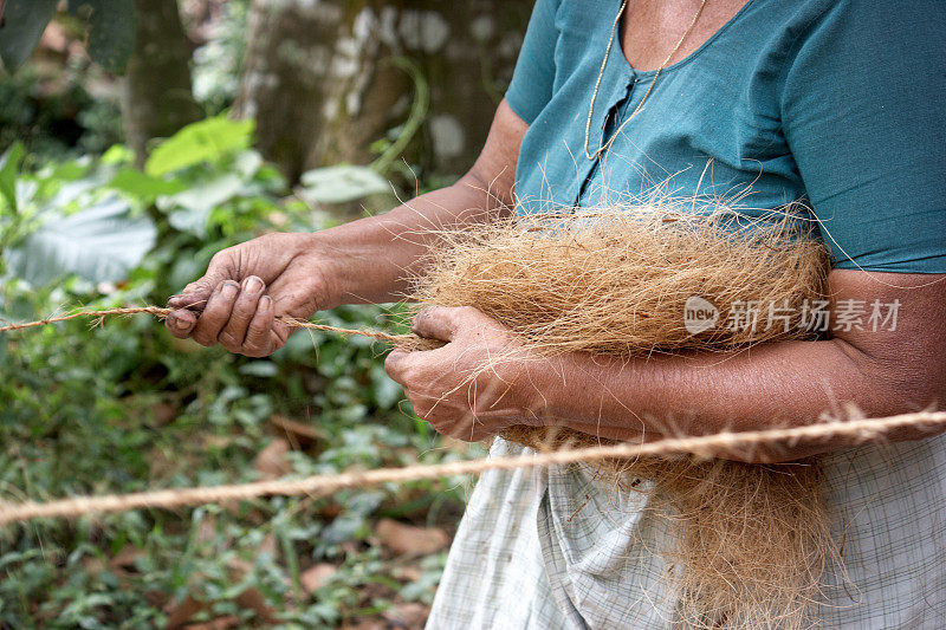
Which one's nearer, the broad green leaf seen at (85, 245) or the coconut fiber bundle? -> The coconut fiber bundle.
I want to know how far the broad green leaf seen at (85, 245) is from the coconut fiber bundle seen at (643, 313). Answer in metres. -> 0.930 metres.
